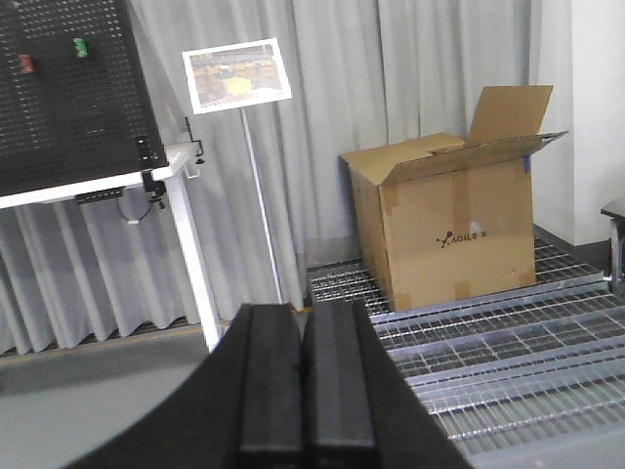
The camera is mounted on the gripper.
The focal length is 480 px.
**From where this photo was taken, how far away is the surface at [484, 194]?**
1.52 meters

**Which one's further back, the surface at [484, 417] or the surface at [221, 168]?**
The surface at [221, 168]

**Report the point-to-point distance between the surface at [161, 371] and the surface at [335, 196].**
1.02 meters

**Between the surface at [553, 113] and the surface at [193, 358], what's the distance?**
1.79 meters

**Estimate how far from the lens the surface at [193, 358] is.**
1.95 meters

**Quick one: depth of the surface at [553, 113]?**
2.02 meters

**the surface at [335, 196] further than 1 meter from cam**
Yes

